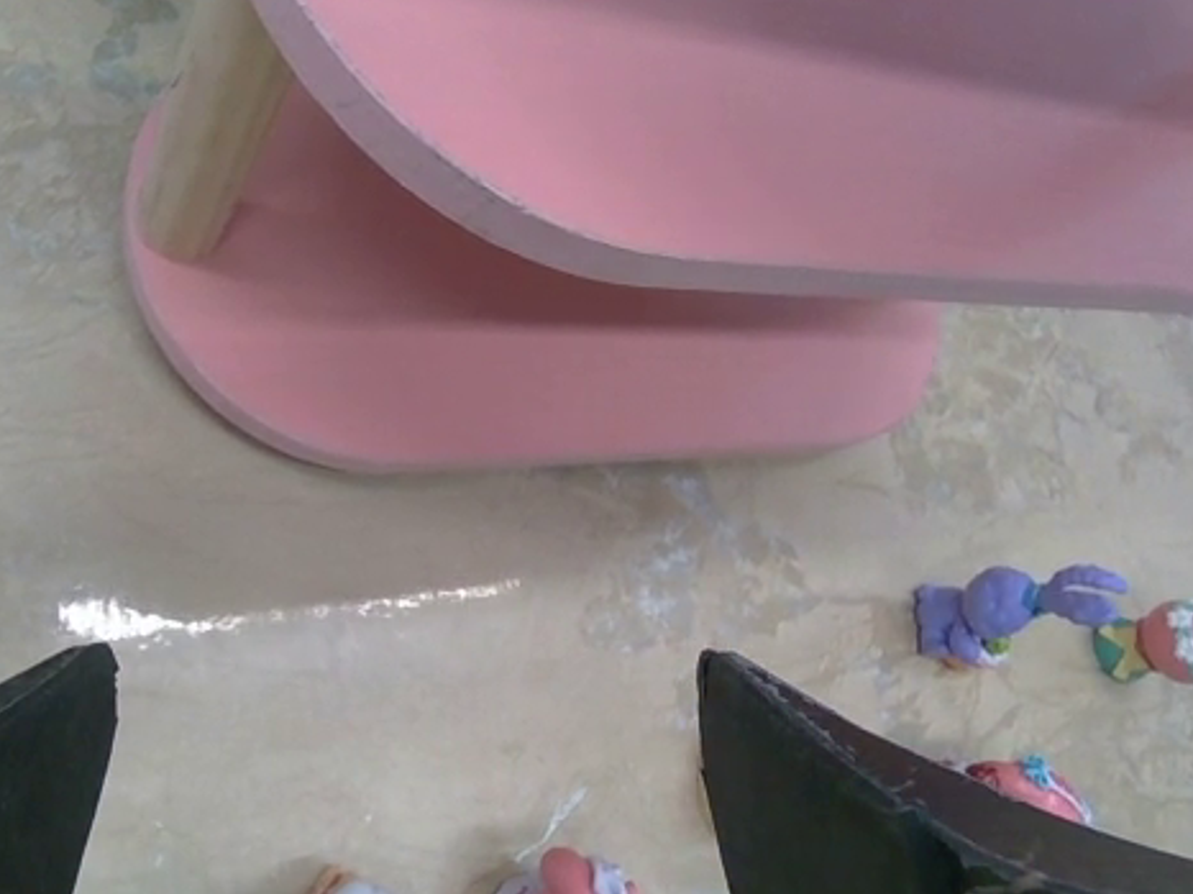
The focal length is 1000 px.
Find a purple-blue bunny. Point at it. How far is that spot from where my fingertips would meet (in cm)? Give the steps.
Where the fingertips would meet: at (401, 668), depth ≈ 14.8 cm
Purple-blue bunny: at (966, 623), depth ≈ 46.3 cm
Forward = object depth − fingertip depth = 46.3 − 14.8 = 31.5 cm
Right of the fingertips ≈ 24.6 cm
Down from the fingertips ≈ 3.2 cm
Distance = √(forward² + right² + down²) = √(31.5² + 24.6² + 3.2²) = 40.1 cm
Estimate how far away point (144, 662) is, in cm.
33.3
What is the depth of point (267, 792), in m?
0.339
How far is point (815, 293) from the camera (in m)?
0.247
